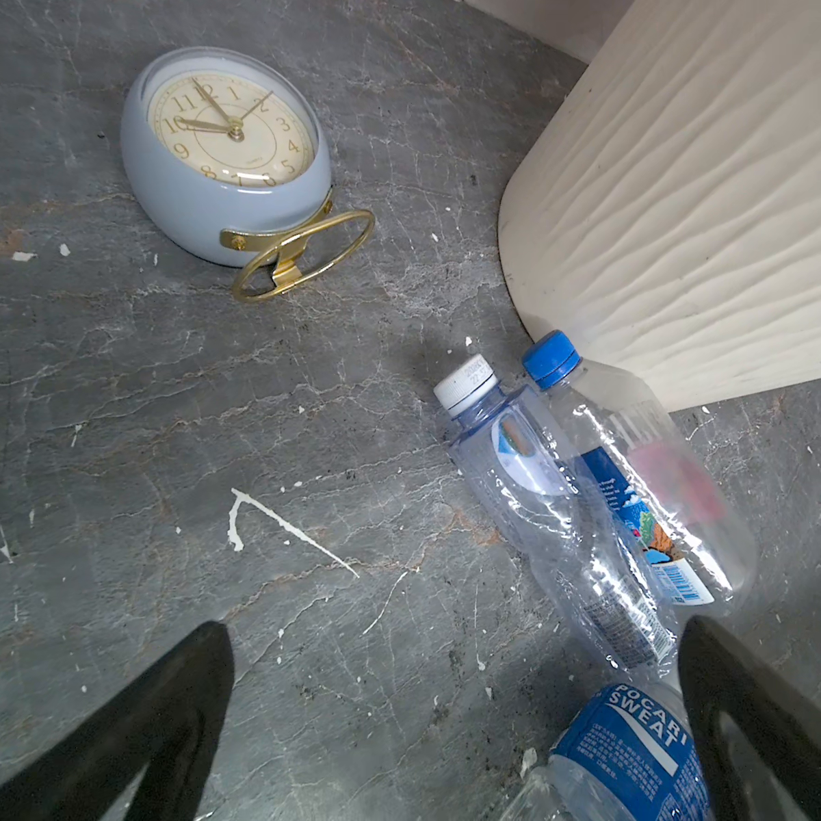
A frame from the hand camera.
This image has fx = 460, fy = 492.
Would the blue-labelled bottle @ [661, 491] have to shift right in the image to move horizontally toward the alarm clock?
Answer:
no
A point one quarter of the way from the blue-labelled bottle @ [661, 491] toward the alarm clock lies on which side of the blue-labelled bottle @ [661, 491], right or left?
Answer:
left
